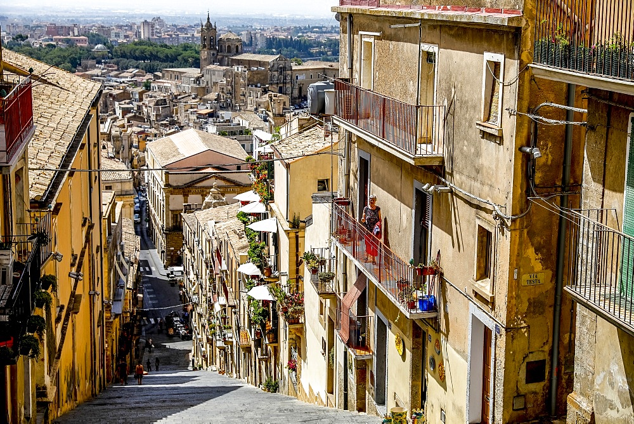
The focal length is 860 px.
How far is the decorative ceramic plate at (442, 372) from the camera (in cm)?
1545.3
